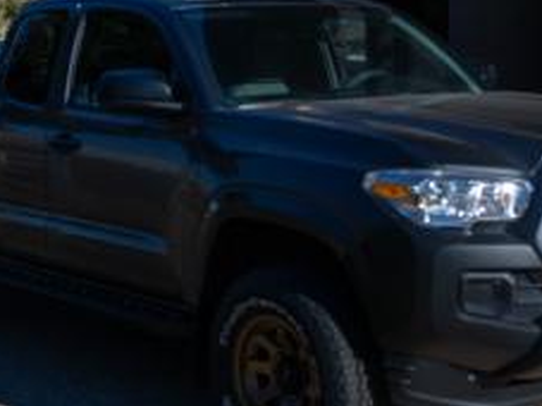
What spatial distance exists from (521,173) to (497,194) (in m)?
0.11

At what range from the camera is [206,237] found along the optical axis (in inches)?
199

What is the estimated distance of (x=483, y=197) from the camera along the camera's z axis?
437cm

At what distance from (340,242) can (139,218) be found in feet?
4.07

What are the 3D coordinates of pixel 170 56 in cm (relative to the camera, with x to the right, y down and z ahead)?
(-42, -62, 553)

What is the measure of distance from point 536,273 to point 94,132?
7.19 feet

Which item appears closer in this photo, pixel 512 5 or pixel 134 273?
pixel 134 273

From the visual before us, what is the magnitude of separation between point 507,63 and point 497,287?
27.1 feet

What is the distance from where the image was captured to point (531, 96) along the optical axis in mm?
5745

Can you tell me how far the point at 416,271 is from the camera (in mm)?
4309

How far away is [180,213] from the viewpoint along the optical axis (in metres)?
5.20

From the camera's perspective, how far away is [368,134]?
4.60 metres

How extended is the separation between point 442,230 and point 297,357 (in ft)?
2.67

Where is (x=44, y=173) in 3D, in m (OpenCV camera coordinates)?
(-1.04, -0.14, 6.01)

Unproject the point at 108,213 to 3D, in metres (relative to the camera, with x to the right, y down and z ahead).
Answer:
(-0.69, 0.05, 5.62)

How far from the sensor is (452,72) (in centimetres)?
600

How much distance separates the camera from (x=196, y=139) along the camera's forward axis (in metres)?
5.14

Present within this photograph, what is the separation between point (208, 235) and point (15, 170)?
5.14 feet

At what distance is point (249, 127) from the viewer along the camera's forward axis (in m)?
4.96

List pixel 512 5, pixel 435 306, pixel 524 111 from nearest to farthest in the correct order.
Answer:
1. pixel 435 306
2. pixel 524 111
3. pixel 512 5

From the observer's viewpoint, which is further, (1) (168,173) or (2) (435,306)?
(1) (168,173)

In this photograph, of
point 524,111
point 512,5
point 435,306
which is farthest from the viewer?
point 512,5

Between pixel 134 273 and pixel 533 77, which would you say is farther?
pixel 533 77
